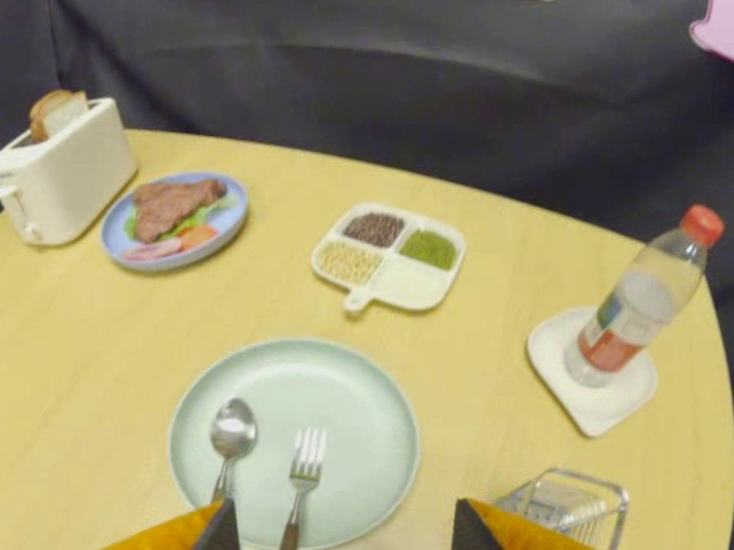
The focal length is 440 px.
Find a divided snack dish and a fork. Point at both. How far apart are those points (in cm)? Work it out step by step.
Divided snack dish: at (390, 255), depth ≈ 49.5 cm
Fork: at (294, 515), depth ≈ 28.6 cm
Difference across the image ≈ 26.1 cm
Depth difference = 49.5 − 28.6 = 20.9 cm
Total distance = √(difference across the image² + depth difference²) = √(26.1² + 20.9²) = 33.4 cm
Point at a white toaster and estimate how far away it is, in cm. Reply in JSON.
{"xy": [62, 171], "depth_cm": 40.9}
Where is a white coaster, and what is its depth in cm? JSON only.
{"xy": [593, 378], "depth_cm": 38.1}
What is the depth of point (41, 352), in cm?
37.5
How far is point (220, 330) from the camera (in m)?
0.418
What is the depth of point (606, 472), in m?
0.328
